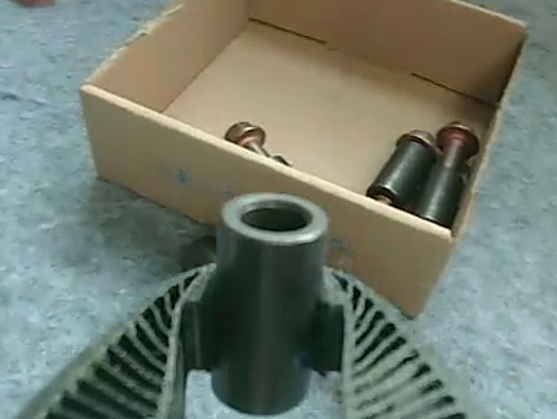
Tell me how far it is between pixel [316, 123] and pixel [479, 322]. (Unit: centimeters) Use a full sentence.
The direct distance between pixel [316, 123] and pixel [479, 322] works out to 12.6cm.
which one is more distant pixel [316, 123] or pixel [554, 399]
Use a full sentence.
Looking at pixel [316, 123] and pixel [554, 399], the one further back is pixel [316, 123].
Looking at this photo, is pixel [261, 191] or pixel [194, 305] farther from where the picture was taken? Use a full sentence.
Looking at pixel [261, 191] and pixel [194, 305], the one further back is pixel [261, 191].
